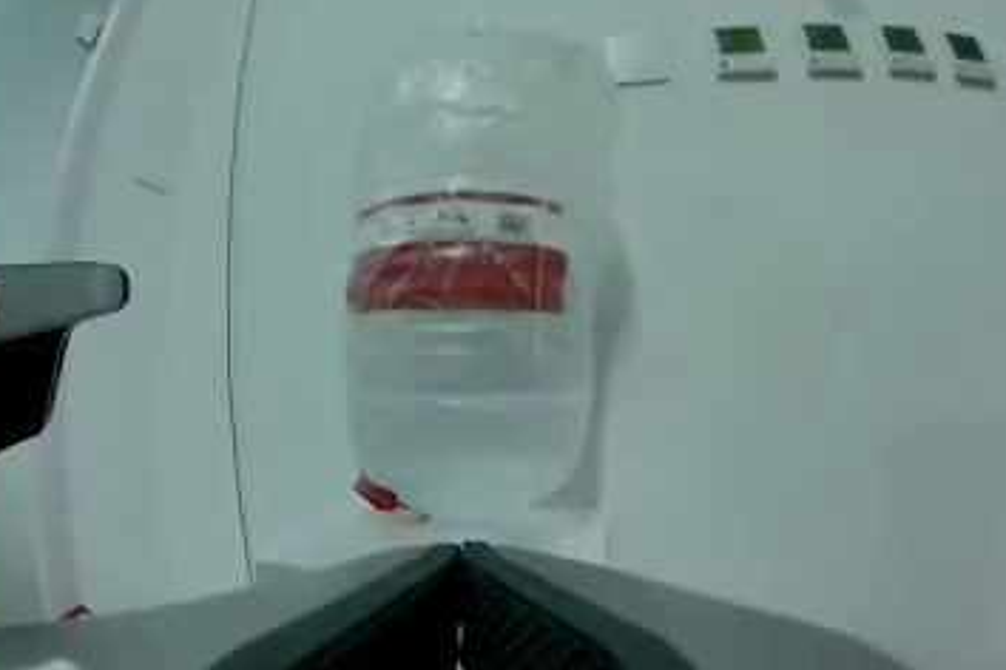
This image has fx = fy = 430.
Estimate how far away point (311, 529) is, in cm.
65.2
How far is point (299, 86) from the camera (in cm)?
78.9
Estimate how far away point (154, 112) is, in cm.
83.3
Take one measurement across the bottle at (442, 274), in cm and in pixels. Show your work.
Real span: about 22.4 cm
Endpoints: (351, 268), (592, 285)
Span in the image = sqrt((592 - 351)^2 + (285 - 268)^2) = 242 px
